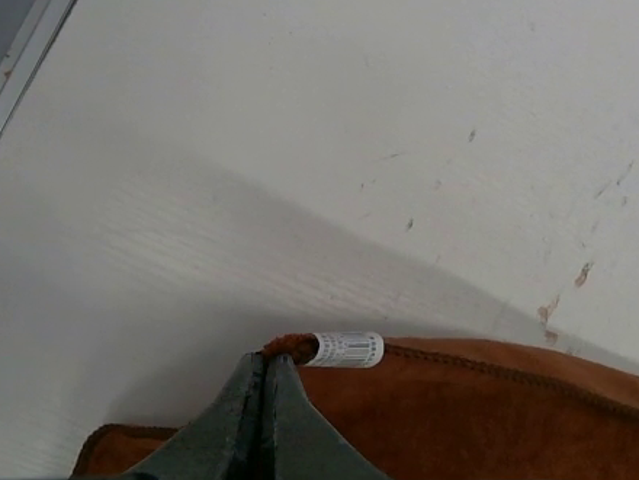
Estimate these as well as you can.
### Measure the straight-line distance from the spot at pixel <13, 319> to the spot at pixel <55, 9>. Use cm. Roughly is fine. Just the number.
16

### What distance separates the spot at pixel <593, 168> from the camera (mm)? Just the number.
335

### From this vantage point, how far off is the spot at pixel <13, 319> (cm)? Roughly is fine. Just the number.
26

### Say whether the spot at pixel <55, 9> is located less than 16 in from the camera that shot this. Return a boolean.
true

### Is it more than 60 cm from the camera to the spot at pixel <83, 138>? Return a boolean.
false

